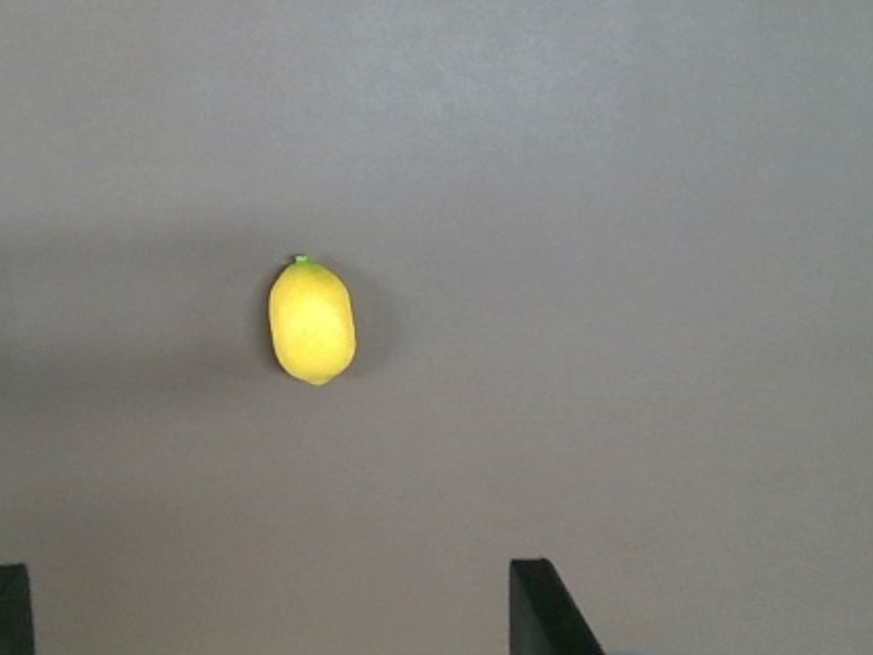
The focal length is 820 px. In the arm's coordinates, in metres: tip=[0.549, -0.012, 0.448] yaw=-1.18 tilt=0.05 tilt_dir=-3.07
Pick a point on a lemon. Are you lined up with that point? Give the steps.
Lemon: at (313, 334)
Where the gripper would land: (313, 264)
Offset right in the picture ≈ 0.000 m
Offset up in the picture ≈ -0.044 m
Picture right, in the arm's axes = (cos(yaw), sin(yaw)) = (cos(-1.18), sin(-1.18)) = (0.381, -0.925)
Picture up, in the arm's axes = (-sin(yaw), cos(yaw)) = (0.925, 0.381)
Move = offset right · picture right + offset up · picture up = 0.000 · (0.381, -0.925) + (-0.044) · (0.925, 0.381) = (-0.041, -0.017) m
Target = tip + move = (0.549, -0.012) + (-0.041, -0.017) = (0.508, -0.029) m
Length of the move = √((-0.041)² + (-0.017)²) = 0.044 m
Lined up (within 0.02 m)? 0.044 ≥ 0.02, so no
